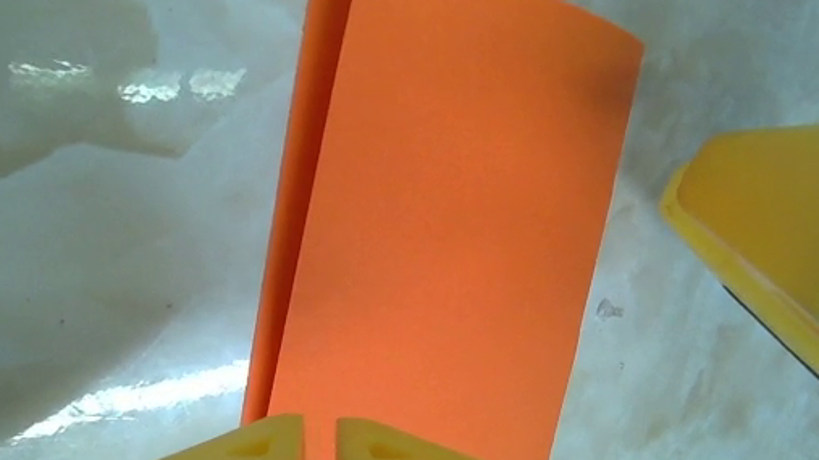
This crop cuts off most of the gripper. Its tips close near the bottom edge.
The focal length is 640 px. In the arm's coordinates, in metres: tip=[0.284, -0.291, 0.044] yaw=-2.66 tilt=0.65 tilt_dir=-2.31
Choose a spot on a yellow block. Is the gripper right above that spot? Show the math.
Yellow block: pixel (756, 202)
Spot straight below the gripper: (228, 367)
Offset right in the image ≈ 0.068 m
Offset up in the image ≈ 0.033 m
Image right, in the arm's axes = (cos(yaw), sin(yaw)) = (cos(-2.66), sin(-2.66)) = (-0.886, -0.463)
Image up, in the arm's axes = (-sin(yaw), cos(yaw)) = (0.463, -0.886)
Move = offset right × image right + offset up × image up = 0.068 × (-0.886, -0.463) + 0.033 × (0.463, -0.886) = (-0.045, -0.061) m
Target = tip + move = (0.284, -0.291) + (-0.045, -0.061) = (0.239, -0.352) m
Length of the move = √((-0.045)² + (-0.061)²) = 0.076 m
Lined up (within 0.02 m)? 0.076 ≥ 0.02, so no
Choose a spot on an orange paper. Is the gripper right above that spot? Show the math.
Orange paper: pixel (483, 92)
Spot straight below the gripper: (228, 367)
Offset right in the image ≈ 0.059 m
Offset up in the image ≈ 0.049 m
Image right, in the arm's axes = (cos(yaw), sin(yaw)) = (cos(-2.66), sin(-2.66)) = (-0.886, -0.463)
Image up, in the arm's axes = (-sin(yaw), cos(yaw)) = (0.463, -0.886)
Move = offset right × image right + offset up × image up = 0.059 × (-0.886, -0.463) + 0.049 × (0.463, -0.886) = (-0.030, -0.071) m
Target = tip + move = (0.284, -0.291) + (-0.030, -0.071) = (0.254, -0.362) m
Length of the move = √((-0.030)² + (-0.071)²) = 0.077 m
Lined up (within 0.02 m)? 0.077 ≥ 0.02, so no
